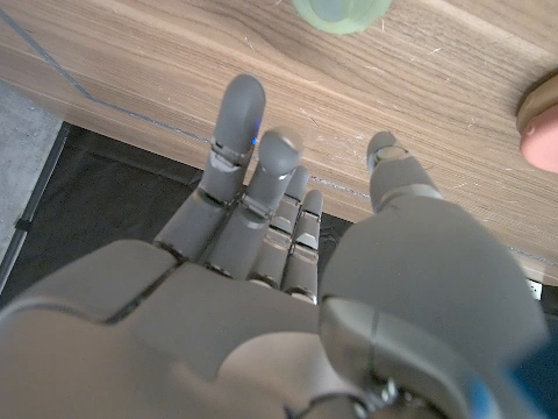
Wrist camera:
> Which is farther from the spot the photo was taken from, the spot at pixel [523, 54] or the spot at pixel [266, 122]? Answer in a sentence.
Of the spot at pixel [523, 54] and the spot at pixel [266, 122], the more remote from the camera is the spot at pixel [266, 122].
> farther from camera: the spot at pixel [220, 77] than the spot at pixel [430, 52]? (yes/no)
Yes
> How far off is the spot at pixel [220, 77] from the spot at pixel [161, 76] in centimetres? Answer in a sentence.
In the real scene, the spot at pixel [161, 76] and the spot at pixel [220, 77] are separated by 9.0 centimeters, point to point.
> does the camera sit more than 61 centimeters from the spot at pixel [161, 76]
(yes/no)
No
> Compare the depth of the spot at pixel [123, 44] and the spot at pixel [158, 196]; which is closer to the camera? Answer in a sentence.
From the camera's viewpoint, the closer of the spot at pixel [123, 44] and the spot at pixel [158, 196] is the spot at pixel [123, 44].
> what's the real distance the spot at pixel [430, 52] to the spot at pixel [123, 44]
[centimetres] Answer in a sentence.
The Euclidean distance from the spot at pixel [430, 52] to the spot at pixel [123, 44] measures 29.8 centimeters.
